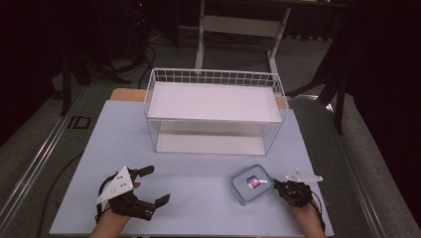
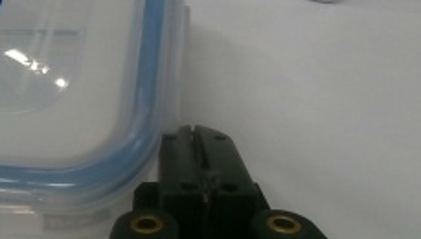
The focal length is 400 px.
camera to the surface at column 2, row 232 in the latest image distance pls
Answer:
9.2 cm
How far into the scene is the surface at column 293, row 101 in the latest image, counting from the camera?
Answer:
14.6 cm
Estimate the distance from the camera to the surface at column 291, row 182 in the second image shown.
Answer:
12.8 cm
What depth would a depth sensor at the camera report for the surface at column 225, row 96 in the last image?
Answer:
14.5 cm
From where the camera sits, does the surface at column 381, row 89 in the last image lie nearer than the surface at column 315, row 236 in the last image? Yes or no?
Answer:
no
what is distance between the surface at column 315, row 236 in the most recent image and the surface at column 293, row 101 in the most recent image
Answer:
8.0 cm
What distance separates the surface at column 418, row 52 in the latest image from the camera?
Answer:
16.3 cm
